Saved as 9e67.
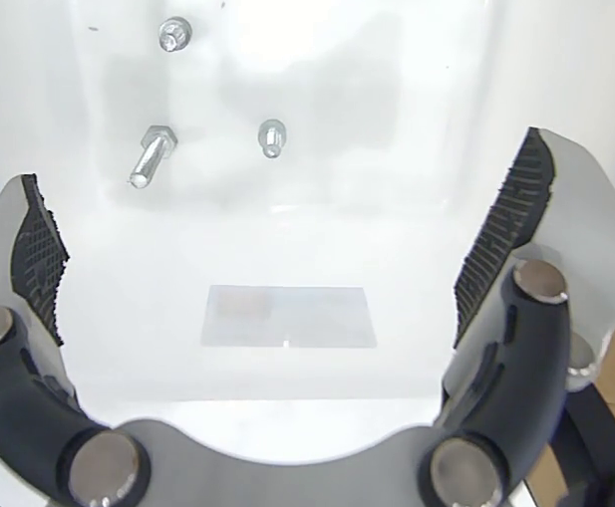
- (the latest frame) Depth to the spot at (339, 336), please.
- 17.7cm.
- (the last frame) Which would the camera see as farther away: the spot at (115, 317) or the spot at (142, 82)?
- The spot at (115, 317).
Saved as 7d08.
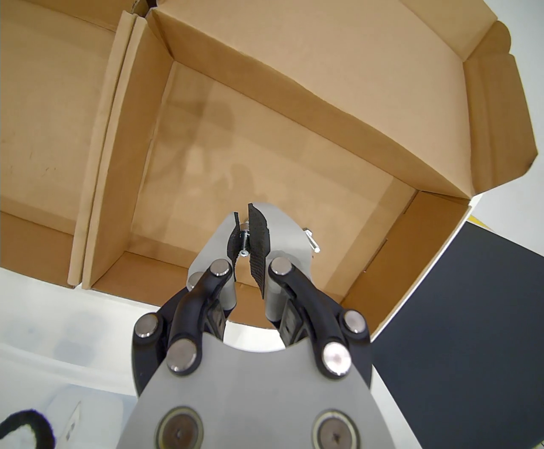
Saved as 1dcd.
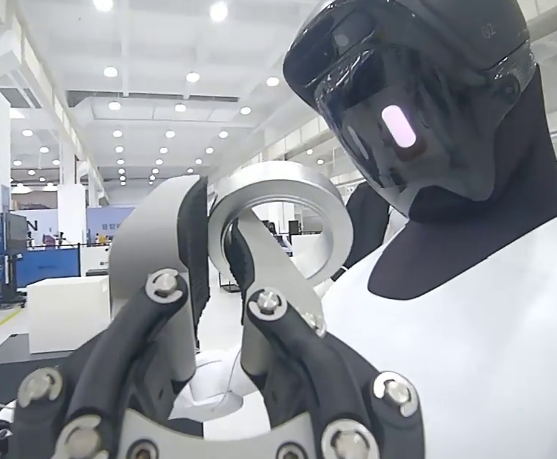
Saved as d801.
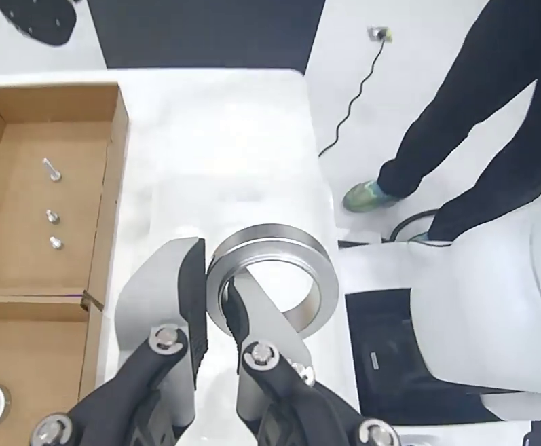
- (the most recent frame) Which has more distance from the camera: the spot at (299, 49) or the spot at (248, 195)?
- The spot at (299, 49).
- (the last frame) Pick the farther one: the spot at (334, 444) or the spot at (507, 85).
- The spot at (507, 85).
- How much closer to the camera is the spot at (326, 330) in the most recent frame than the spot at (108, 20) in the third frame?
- 480.2cm.
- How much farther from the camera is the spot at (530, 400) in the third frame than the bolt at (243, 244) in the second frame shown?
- 9.4cm.
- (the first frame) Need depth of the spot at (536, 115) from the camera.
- 21.1cm.
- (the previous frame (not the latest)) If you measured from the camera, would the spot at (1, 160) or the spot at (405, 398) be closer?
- The spot at (405, 398).
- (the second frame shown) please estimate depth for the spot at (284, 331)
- 8.9cm.
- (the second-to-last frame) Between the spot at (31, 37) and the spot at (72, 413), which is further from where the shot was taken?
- The spot at (31, 37).
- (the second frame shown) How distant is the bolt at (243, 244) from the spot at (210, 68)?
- 14.6cm.
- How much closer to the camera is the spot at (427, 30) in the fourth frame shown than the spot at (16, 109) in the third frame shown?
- 403.3cm.
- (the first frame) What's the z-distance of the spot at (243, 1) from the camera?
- 17.4cm.
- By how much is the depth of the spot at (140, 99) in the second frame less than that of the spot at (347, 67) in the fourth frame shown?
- 168.7cm.
